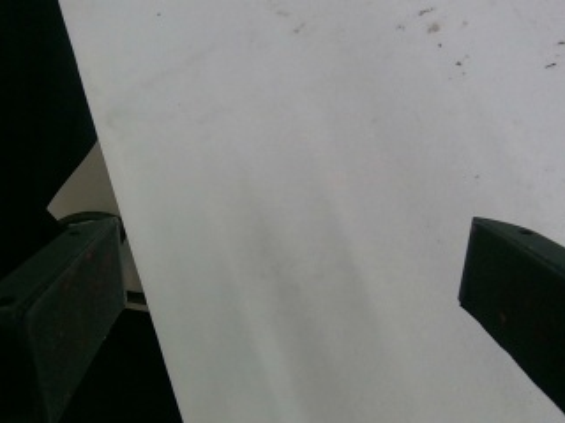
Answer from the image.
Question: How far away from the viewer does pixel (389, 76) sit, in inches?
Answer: about 7.7 in

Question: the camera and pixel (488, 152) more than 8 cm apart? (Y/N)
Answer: Y

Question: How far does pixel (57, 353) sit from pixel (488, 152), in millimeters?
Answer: about 191 mm

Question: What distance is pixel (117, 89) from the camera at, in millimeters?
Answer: about 208 mm

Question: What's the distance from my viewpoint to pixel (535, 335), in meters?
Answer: about 0.077 m

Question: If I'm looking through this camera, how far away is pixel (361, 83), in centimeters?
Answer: about 19.7 cm

